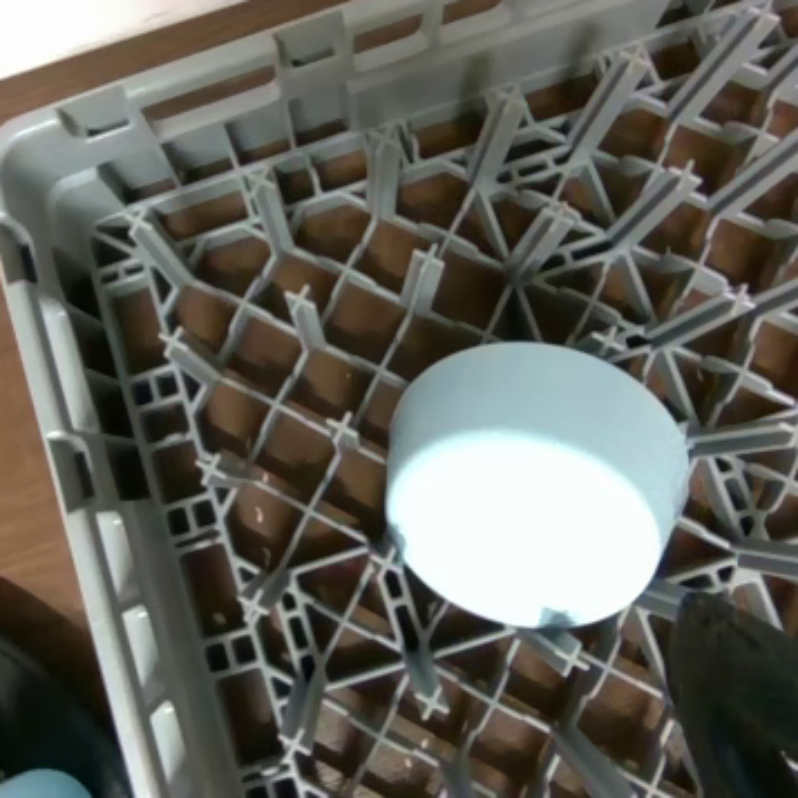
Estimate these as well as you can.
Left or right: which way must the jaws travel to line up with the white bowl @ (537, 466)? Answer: right
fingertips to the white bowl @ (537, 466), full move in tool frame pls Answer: right: 8.0 cm; down: 5.4 cm; forward: 14.3 cm
